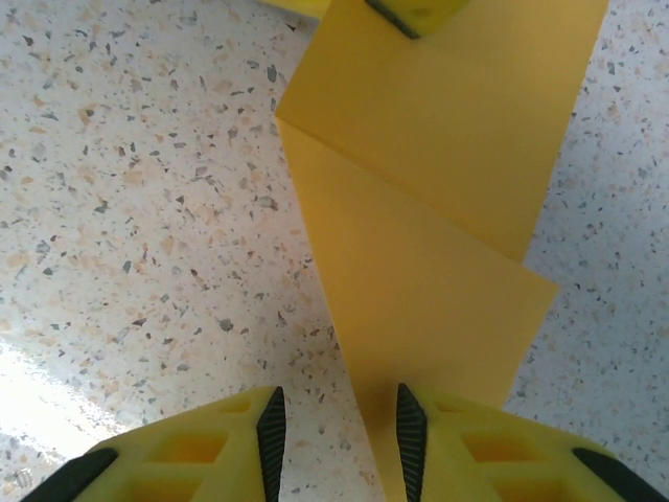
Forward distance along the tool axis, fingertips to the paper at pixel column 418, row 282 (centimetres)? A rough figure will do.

3

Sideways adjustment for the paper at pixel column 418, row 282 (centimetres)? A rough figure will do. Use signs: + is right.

+2

